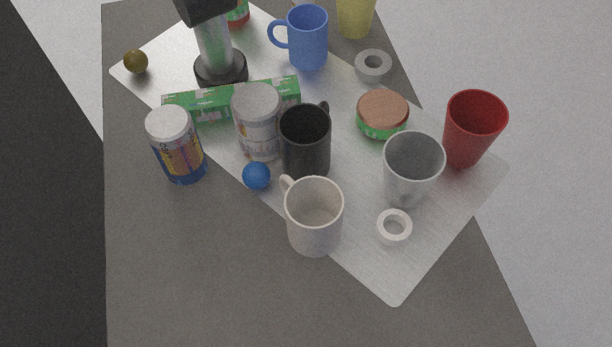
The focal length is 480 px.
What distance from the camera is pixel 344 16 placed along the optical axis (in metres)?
0.856

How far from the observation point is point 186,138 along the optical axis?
0.652 m

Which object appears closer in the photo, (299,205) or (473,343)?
(473,343)

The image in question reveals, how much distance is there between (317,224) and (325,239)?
2.75 inches

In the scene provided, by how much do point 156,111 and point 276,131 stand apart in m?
0.170

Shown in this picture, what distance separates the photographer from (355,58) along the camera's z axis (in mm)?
843

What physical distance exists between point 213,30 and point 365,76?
0.883 ft

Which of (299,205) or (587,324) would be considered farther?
(587,324)

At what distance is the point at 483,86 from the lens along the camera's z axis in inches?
65.81

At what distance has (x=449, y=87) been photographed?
1.672m

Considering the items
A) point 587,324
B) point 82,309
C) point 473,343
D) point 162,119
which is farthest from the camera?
point 587,324

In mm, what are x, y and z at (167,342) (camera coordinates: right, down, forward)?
(-177, 216, 614)

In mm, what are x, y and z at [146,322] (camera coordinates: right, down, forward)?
(-210, 195, 629)

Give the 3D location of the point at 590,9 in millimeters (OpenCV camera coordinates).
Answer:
(1110, -637, 1866)

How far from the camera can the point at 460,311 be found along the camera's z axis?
0.626 m

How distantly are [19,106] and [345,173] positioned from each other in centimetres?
61.0

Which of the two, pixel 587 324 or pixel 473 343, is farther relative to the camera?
pixel 587 324

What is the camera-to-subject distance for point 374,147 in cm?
76.4

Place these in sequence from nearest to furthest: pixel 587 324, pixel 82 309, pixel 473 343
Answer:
pixel 473 343 < pixel 82 309 < pixel 587 324

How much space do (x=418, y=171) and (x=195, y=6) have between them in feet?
1.312

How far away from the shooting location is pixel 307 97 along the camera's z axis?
32.43 inches

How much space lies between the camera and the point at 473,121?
0.734 meters

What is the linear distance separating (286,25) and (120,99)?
0.315 meters
